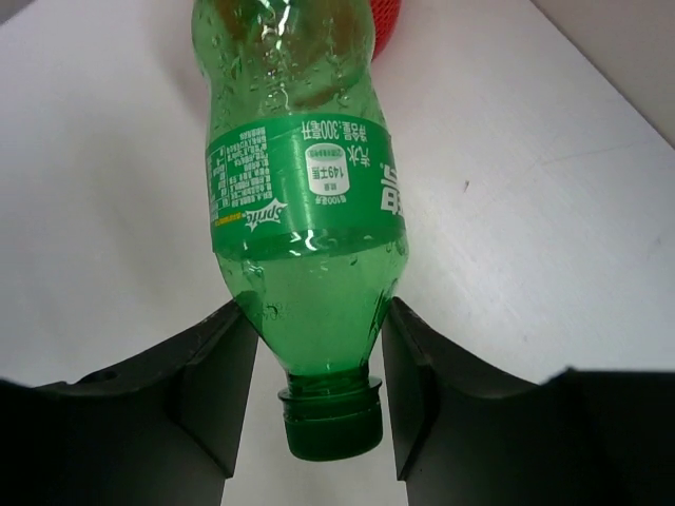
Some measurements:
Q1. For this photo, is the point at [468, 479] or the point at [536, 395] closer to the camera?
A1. the point at [536, 395]

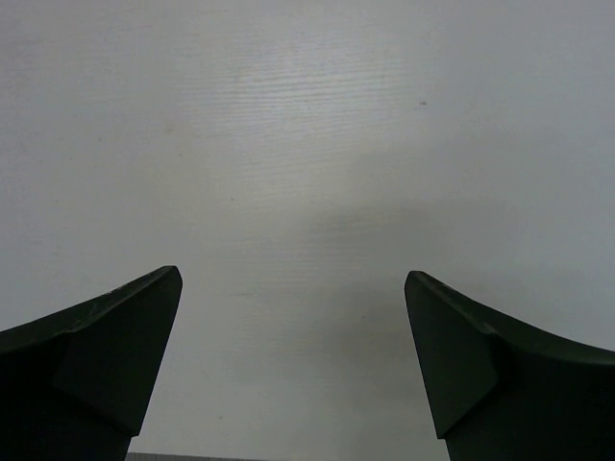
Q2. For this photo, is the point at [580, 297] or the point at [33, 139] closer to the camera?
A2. the point at [580, 297]

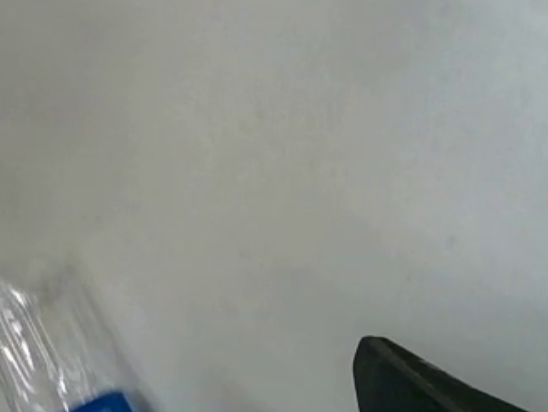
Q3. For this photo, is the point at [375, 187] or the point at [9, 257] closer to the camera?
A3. the point at [375, 187]

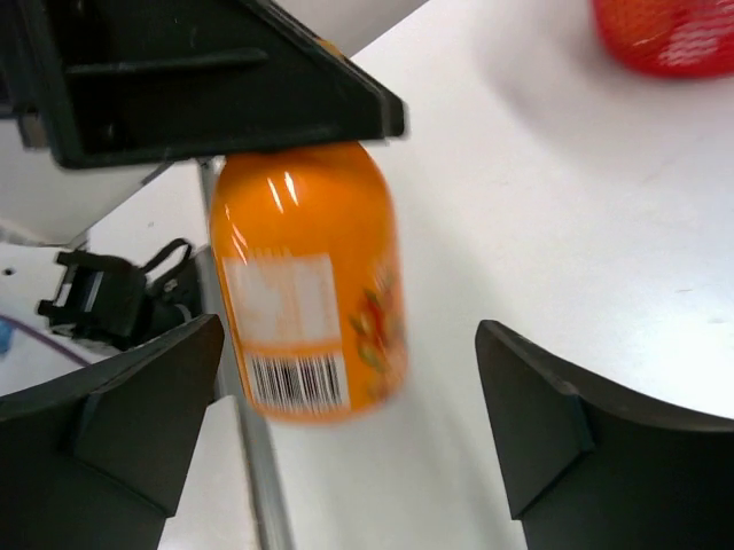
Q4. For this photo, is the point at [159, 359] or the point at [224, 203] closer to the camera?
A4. the point at [159, 359]

